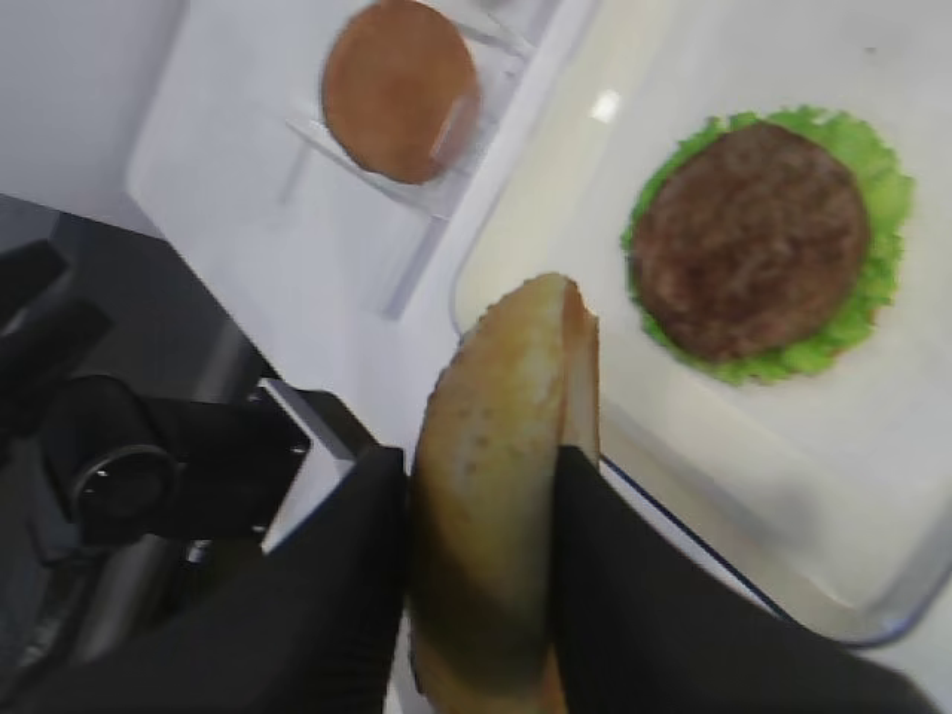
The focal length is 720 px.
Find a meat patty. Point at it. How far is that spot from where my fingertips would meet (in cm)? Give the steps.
Where the fingertips would meet: at (477, 483), depth ≈ 12.2 cm
Meat patty: at (751, 238), depth ≈ 27.8 cm
Ahead = object depth - fingertip depth = 27.8 - 12.2 = 15.6 cm
Right of the fingertips ≈ 10.4 cm
Down from the fingertips ≈ -6.2 cm
Distance = sqrt(ahead^2 + right^2 + down^2) = sqrt(15.6^2 + 10.4^2 + (-6.2)^2) = 19.7 cm
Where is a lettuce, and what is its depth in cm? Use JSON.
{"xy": [844, 134], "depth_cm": 28.3}
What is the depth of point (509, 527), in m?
0.103
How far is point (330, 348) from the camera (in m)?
0.506
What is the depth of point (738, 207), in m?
0.284
